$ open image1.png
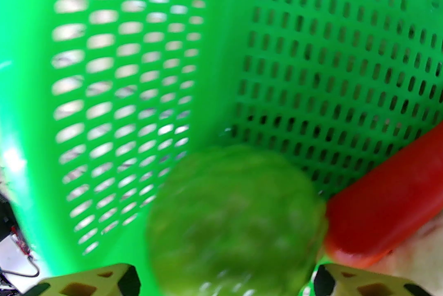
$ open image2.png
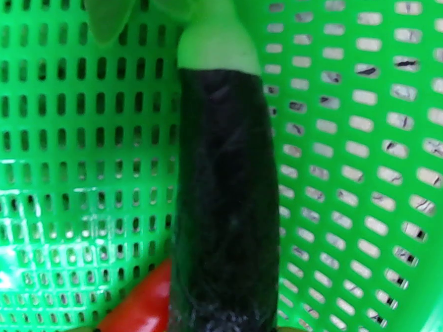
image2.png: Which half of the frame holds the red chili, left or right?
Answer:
left
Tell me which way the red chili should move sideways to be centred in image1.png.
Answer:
left
